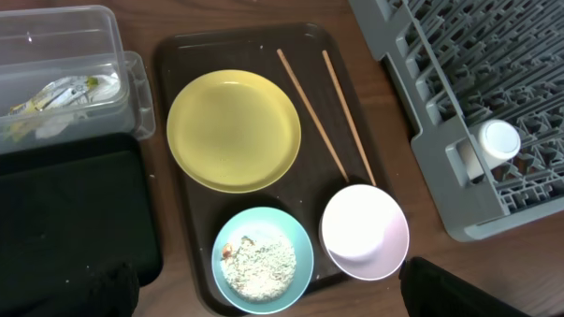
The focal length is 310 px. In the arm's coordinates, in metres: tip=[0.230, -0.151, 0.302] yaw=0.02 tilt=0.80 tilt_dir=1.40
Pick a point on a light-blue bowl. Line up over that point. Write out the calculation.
Light-blue bowl: pixel (261, 220)
Where the gripper would land: (217, 271)
Error right in the picture ≈ 0.052 m
Error up in the picture ≈ 0.063 m
Picture right, in the arm's axes = (cos(yaw), sin(yaw)) = (cos(0.02), sin(0.02)) = (1.000, 0.020)
Picture up, in the arm's axes = (-sin(yaw), cos(yaw)) = (-0.020, 1.000)
Move = error right × picture right + error up × picture up = 0.052 × (1.000, 0.020) + 0.063 × (-0.020, 1.000) = (0.051, 0.064) m
Goal = tip + move = (0.230, -0.151) + (0.051, 0.064) = (0.281, -0.087) m
Distance to move = √(0.051² + 0.064²) = 0.082 m
Lined up before the move (within 0.02 m)? 0.082 ≥ 0.02, so no
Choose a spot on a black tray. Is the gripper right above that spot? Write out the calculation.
Black tray: pixel (195, 54)
Where the gripper would land: (217, 271)
Error right in the picture ≈ -0.054 m
Error up in the picture ≈ 0.315 m
Picture right, in the arm's axes = (cos(yaw), sin(yaw)) = (cos(0.02), sin(0.02)) = (1.000, 0.020)
Picture up, in the arm's axes = (-sin(yaw), cos(yaw)) = (-0.020, 1.000)
Move = error right × picture right + error up × picture up = -0.054 × (1.000, 0.020) + 0.315 × (-0.020, 1.000) = (-0.060, 0.314) m
Goal = tip + move = (0.230, -0.151) + (-0.060, 0.314) = (0.170, 0.163) m
Distance to move = √((-0.060)² + 0.314²) = 0.320 m
Lined up (within 0.02 m)? 0.320 ≥ 0.02, so no
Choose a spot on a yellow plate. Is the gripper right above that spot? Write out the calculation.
Yellow plate: pixel (232, 121)
Where the gripper would land: (217, 271)
Error right in the picture ≈ 0.009 m
Error up in the picture ≈ 0.207 m
Picture right, in the arm's axes = (cos(yaw), sin(yaw)) = (cos(0.02), sin(0.02)) = (1.000, 0.020)
Picture up, in the arm's axes = (-sin(yaw), cos(yaw)) = (-0.020, 1.000)
Move = error right × picture right + error up × picture up = 0.009 × (1.000, 0.020) + 0.207 × (-0.020, 1.000) = (0.005, 0.207) m
Goal = tip + move = (0.230, -0.151) + (0.005, 0.207) = (0.235, 0.056) m
Distance to move = √(0.005² + 0.207²) = 0.207 m
Lined up (within 0.02 m)? 0.207 ≥ 0.02, so no
